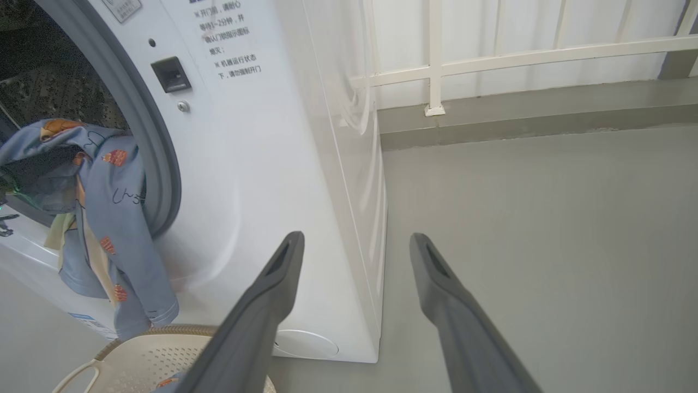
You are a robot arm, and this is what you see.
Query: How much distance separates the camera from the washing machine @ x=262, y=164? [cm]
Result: 19.5
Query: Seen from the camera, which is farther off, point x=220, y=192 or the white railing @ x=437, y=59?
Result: white railing @ x=437, y=59
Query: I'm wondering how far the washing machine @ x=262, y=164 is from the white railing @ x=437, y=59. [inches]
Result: 32.5
